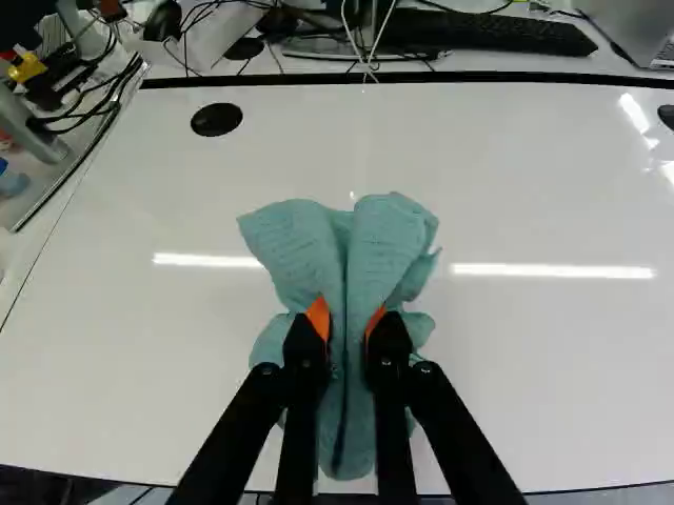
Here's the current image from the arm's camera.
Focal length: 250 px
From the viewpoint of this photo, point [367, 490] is 21.3 cm away.
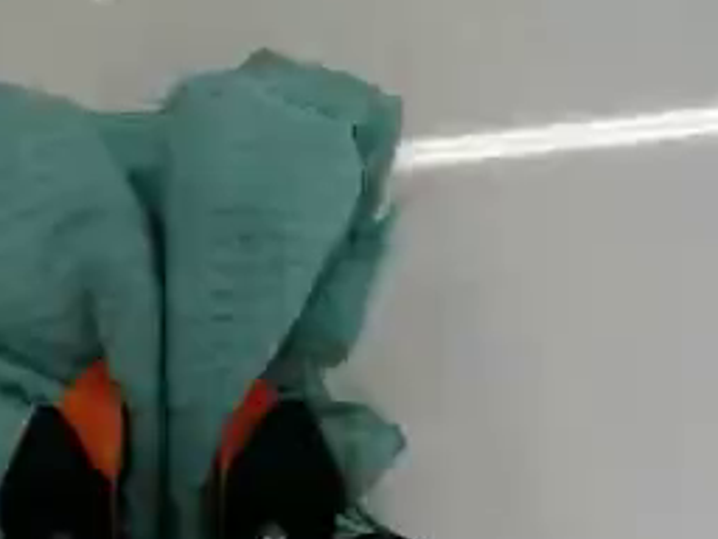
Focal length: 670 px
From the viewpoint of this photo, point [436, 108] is 25.2 cm away.
